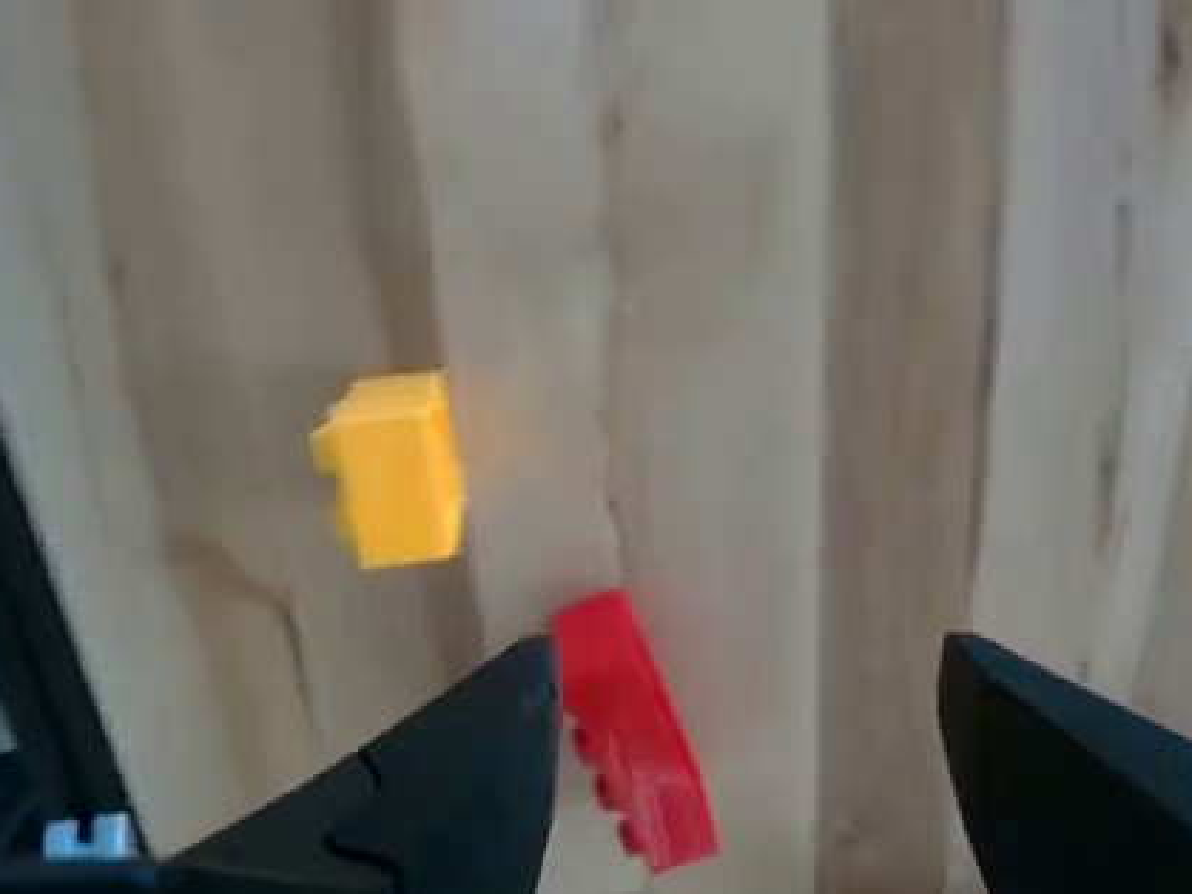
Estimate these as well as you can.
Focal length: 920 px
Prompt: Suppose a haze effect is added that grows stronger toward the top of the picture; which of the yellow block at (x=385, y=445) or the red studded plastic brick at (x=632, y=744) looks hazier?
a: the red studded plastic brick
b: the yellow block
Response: b

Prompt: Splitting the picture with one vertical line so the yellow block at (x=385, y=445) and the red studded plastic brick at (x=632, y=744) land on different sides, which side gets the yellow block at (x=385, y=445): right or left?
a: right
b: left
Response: b

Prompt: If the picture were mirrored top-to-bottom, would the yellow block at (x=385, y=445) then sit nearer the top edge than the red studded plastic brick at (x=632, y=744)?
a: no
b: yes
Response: a

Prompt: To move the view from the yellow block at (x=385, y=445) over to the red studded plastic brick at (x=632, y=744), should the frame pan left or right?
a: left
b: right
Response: b

